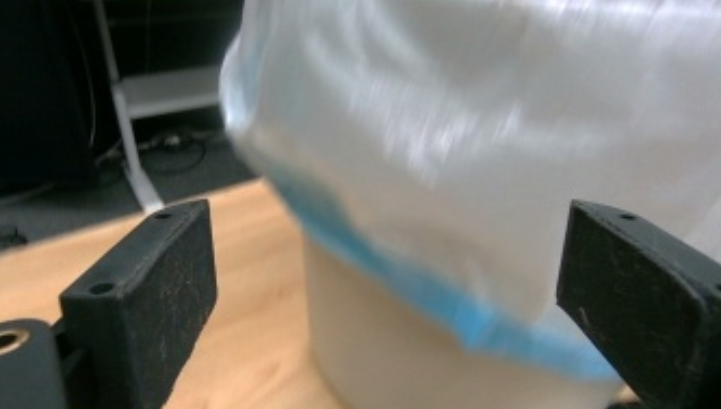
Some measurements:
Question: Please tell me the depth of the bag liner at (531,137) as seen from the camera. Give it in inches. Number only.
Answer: 5

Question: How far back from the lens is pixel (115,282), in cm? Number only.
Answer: 6

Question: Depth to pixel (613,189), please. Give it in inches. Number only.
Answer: 5

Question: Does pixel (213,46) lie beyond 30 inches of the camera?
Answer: yes

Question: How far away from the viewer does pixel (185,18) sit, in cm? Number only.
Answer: 165

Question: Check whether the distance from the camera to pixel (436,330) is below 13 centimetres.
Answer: no

